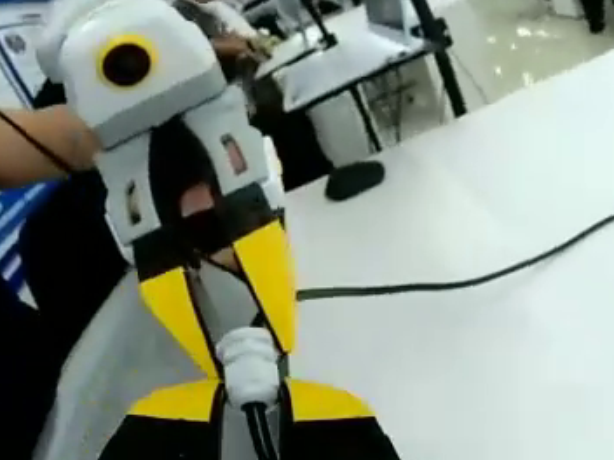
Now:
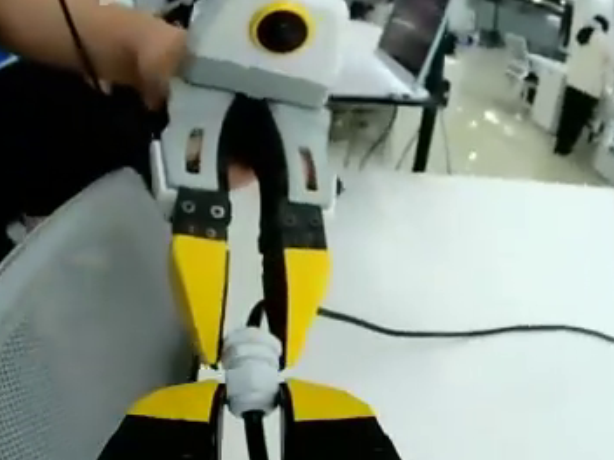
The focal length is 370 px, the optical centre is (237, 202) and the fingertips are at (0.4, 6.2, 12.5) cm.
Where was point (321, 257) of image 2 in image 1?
[274, 232]
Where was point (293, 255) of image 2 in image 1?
[244, 244]
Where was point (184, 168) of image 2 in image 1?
[130, 223]
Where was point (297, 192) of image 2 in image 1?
[228, 182]
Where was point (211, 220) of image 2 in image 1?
[164, 254]
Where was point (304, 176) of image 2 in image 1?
[231, 163]
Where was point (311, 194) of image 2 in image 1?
[243, 176]
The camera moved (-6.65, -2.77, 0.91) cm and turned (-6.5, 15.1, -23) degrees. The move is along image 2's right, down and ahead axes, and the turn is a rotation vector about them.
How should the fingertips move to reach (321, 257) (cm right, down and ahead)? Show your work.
In image 1: (274, 232)
Lens distortion: small
Corrected for the turn = (274, 232) rotated by (6.5, -15.1, 23) degrees = (172, 184)
Disparity in x = 172 - 321 = -149 px
Pixels from centre = 172 - 237 = -65 px
Depth = (focal length * move right - pixels from centre * move ahead) / disparity = (370 * (-6.65) - (-65) * 0.91) / (-149) = (-2460.5 - (-59.15)) / (-149) = -2401.35 / (-149) = 16.1 cm
Right of the camera = (x - centre x) * depth / focal length = (321 - 237) * 16.1 / 370 = 3.7 cm
Down from the camera = (y - centre y) * depth / focal length = (257 - 202) * 16.1 / 370 = 2.4 cm
Offset = (right, down, depth) - fingertips = (3.7, 2.4, 16.1) - (0.4, 6.2, 12.5) = (3.3, -3.8, 3.6) cm
If I closed now, would that point be between the fingertips? no
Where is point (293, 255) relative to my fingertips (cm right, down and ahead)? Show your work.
In image 1: (244, 244)
Lens distortion: small
Corrected for the turn = (244, 244) rotated by (6.5, -15.1, 23) degrees = (138, 183)
Disparity in x = 138 - 293 = -155 px
Pixels from centre = 138 - 237 = -99 px
Depth = (focal length * move right - pixels from centre * move ahead) / disparity = (370 * (-6.65) - (-99) * 0.91) / (-155) = (-2460.5 - (-90.09)) / (-155) = -2370.41 / (-155) = 15.3 cm
Right of the camera = (x - centre x) * depth / focal length = (293 - 237) * 15.3 / 370 = 2.3 cm
Down from the camera = (y - centre y) * depth / focal length = (255 - 202) * 15.3 / 370 = 2.2 cm
Offset = (right, down, depth) - fingertips = (2.3, 2.2, 15.3) - (0.4, 6.2, 12.5) = (1.9, -4.0, 2.8) cm
If I closed now, would that point be between the fingertips? no
